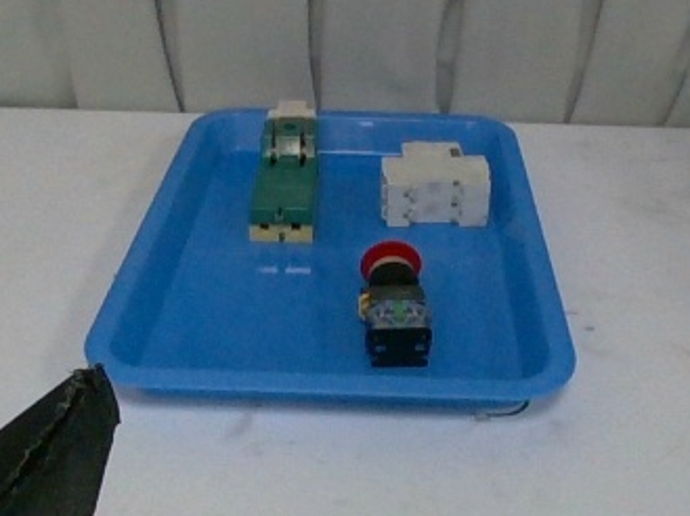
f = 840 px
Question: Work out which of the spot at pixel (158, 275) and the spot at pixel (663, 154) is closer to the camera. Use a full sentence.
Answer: Between the spot at pixel (158, 275) and the spot at pixel (663, 154), the one closer to the camera is the spot at pixel (158, 275).

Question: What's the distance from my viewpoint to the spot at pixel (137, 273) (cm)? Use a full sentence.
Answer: Looking through the camera, the spot at pixel (137, 273) is about 50.3 cm away.

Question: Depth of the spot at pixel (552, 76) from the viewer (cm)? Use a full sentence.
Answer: The z-distance from the camera to the spot at pixel (552, 76) is 70.8 cm.

